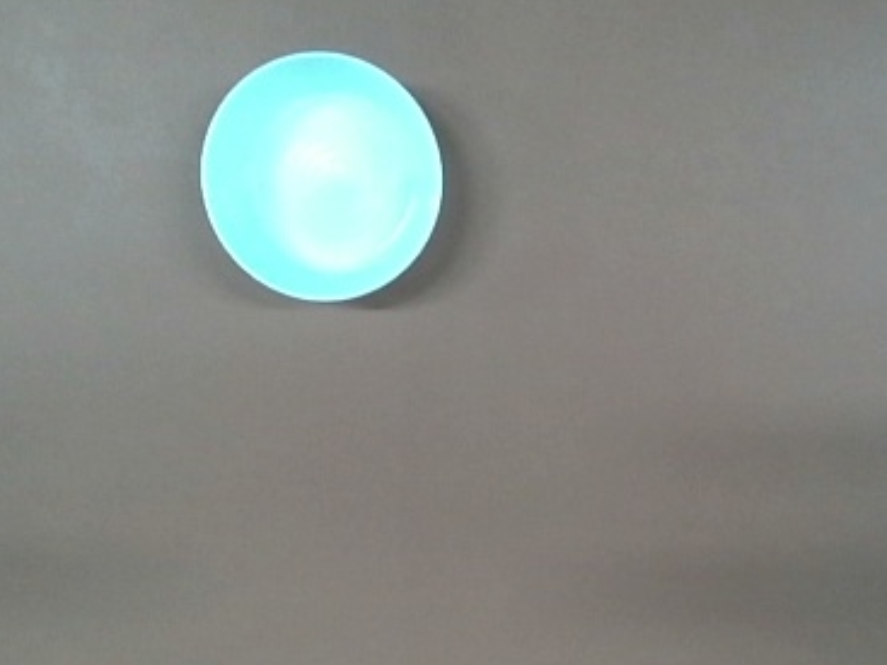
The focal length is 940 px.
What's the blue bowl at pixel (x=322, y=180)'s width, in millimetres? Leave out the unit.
122
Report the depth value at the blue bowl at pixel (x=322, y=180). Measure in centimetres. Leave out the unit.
49.9
